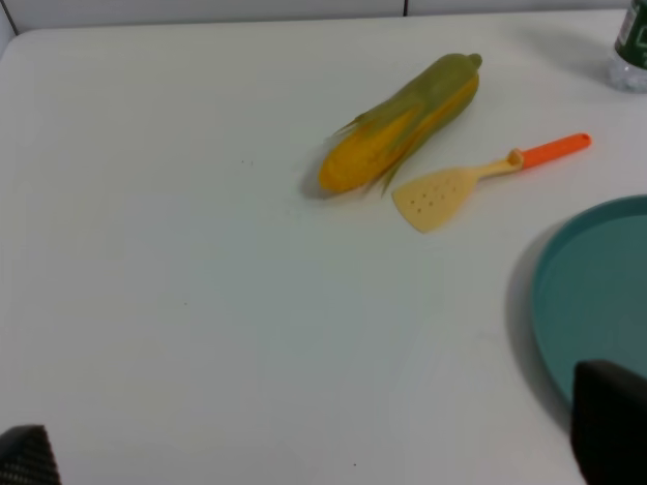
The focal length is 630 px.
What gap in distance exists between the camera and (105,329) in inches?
16.34

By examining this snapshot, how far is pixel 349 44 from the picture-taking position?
2.086 feet

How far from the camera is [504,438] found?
0.37 metres

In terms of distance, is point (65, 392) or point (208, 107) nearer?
point (65, 392)

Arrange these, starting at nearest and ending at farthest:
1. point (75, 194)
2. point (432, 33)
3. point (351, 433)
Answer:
point (351, 433)
point (75, 194)
point (432, 33)

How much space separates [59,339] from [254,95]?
283 millimetres

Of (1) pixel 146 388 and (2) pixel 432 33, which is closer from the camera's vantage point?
(1) pixel 146 388

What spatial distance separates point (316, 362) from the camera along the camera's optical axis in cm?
39.8

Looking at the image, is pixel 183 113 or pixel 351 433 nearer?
pixel 351 433

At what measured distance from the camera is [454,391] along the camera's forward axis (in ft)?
1.27

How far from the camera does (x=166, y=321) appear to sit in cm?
41.9

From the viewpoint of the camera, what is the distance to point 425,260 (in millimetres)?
454

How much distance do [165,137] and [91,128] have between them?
66 mm

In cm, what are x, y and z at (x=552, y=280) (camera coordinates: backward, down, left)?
(-43.4, 2.6, -15.6)

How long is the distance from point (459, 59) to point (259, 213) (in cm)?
21.8

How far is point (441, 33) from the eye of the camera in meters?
0.65

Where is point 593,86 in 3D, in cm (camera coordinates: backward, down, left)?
(-58.9, -14.5, -25.0)

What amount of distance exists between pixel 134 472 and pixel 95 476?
0.02m

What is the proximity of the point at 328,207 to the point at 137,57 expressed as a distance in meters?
0.28

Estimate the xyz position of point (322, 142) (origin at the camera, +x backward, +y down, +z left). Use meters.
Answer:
(-0.539, -0.086, 0.001)

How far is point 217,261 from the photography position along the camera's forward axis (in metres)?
0.45

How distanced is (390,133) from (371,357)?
0.584 ft

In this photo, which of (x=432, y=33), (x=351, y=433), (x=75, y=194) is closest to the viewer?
(x=351, y=433)
